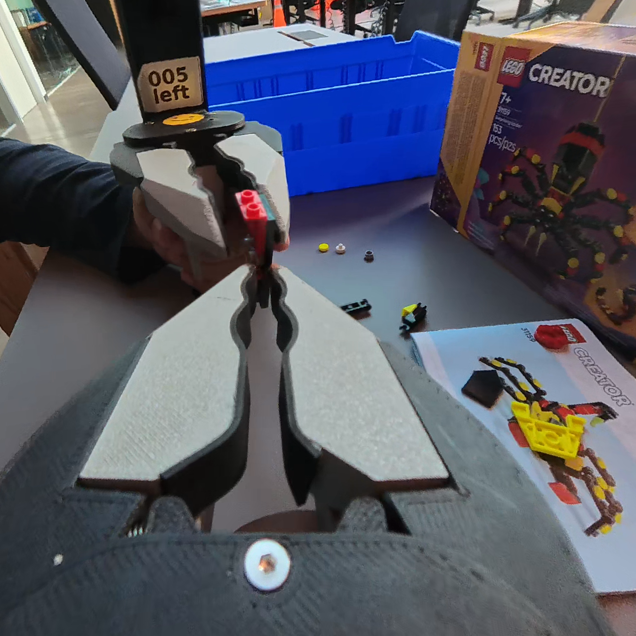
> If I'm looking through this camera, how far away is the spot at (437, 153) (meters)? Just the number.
0.403
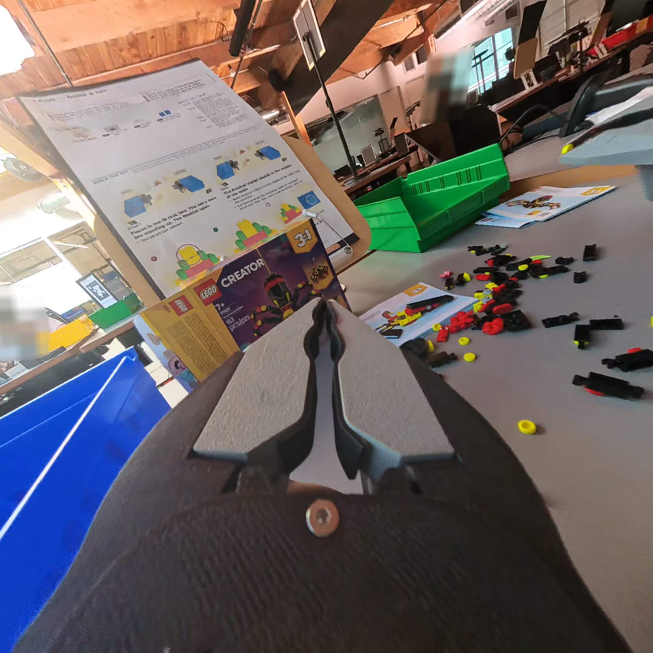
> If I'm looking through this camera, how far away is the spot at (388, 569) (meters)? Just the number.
0.044
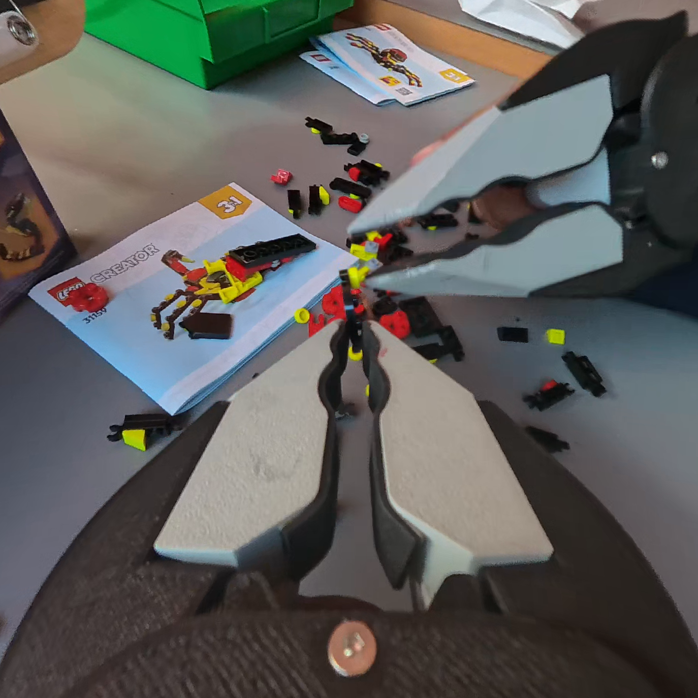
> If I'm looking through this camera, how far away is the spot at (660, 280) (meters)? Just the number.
0.249
